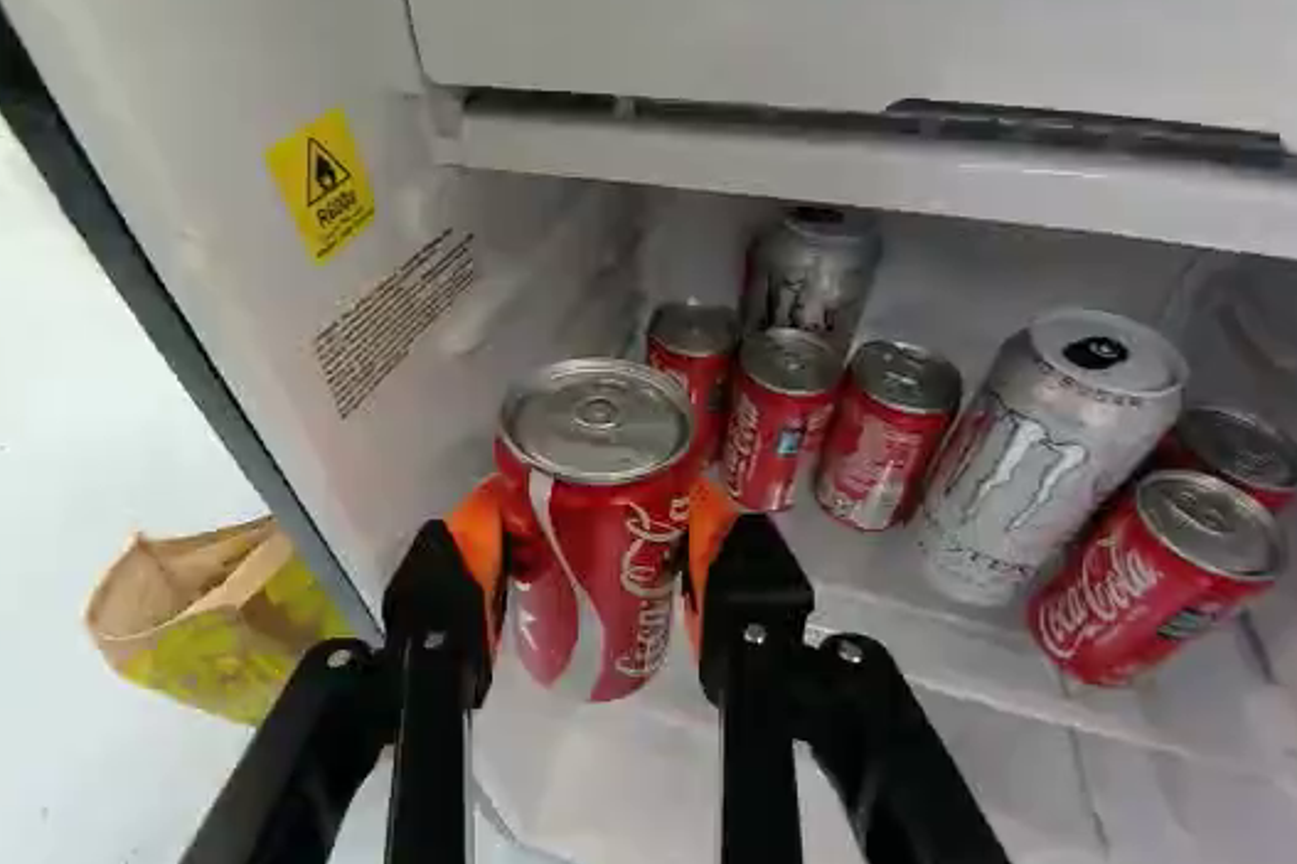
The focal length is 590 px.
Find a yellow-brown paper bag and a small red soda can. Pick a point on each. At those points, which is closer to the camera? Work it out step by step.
Yellow-brown paper bag: pixel (207, 619), depth: about 50.7 cm
Small red soda can: pixel (897, 404), depth: about 29.0 cm
Depths: 29.0 < 50.7
Closer: small red soda can
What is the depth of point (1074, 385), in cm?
22.7
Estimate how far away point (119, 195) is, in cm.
11.8
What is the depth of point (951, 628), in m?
0.301
